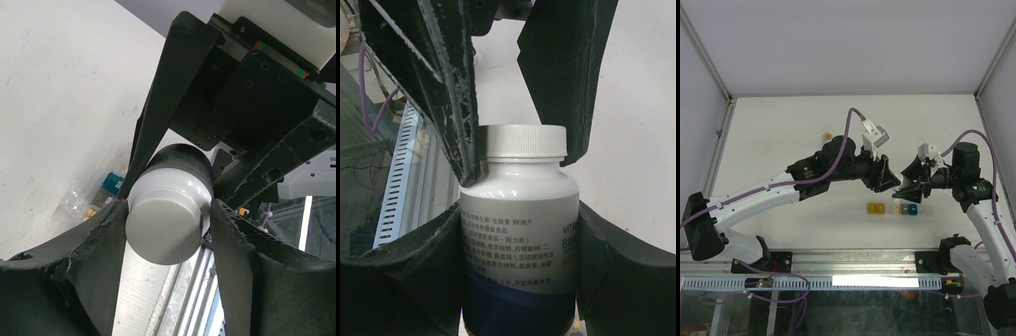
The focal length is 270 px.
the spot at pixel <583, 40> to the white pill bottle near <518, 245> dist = 8.1 centimetres
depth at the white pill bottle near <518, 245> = 9.5 centimetres
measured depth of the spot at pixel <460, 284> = 11.4 centimetres
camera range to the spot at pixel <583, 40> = 10.3 centimetres
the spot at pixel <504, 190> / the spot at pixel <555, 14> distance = 7.8 centimetres
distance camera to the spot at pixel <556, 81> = 12.0 centimetres
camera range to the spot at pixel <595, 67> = 10.8 centimetres
